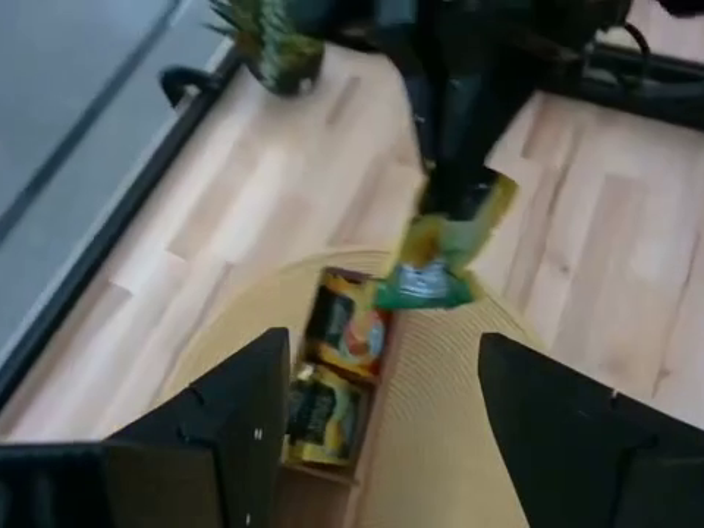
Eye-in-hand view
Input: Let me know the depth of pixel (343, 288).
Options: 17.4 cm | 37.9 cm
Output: 37.9 cm
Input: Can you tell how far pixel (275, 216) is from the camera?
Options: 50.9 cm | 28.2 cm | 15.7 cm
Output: 50.9 cm
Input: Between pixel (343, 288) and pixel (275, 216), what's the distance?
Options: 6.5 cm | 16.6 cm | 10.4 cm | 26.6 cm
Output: 16.6 cm
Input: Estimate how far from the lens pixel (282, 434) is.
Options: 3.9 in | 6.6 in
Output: 3.9 in
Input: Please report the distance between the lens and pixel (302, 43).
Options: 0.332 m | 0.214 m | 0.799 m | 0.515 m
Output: 0.515 m
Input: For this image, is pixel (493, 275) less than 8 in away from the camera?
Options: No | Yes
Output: No
